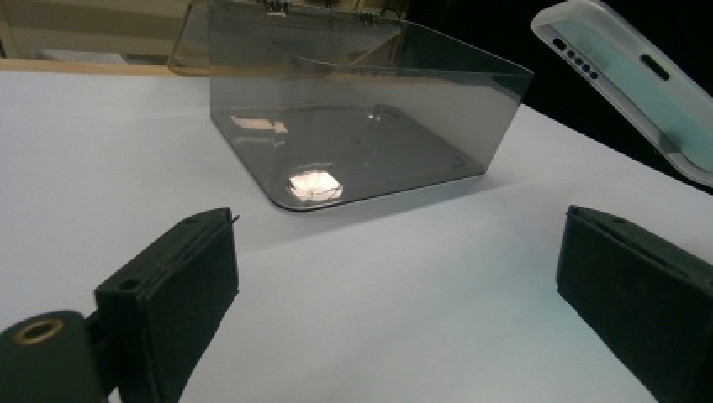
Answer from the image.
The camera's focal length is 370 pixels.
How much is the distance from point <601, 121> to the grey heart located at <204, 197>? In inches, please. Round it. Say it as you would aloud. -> grey heart not found
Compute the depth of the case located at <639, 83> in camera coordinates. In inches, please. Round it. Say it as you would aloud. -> eight inches
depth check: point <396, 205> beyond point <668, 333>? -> yes
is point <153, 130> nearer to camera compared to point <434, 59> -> yes
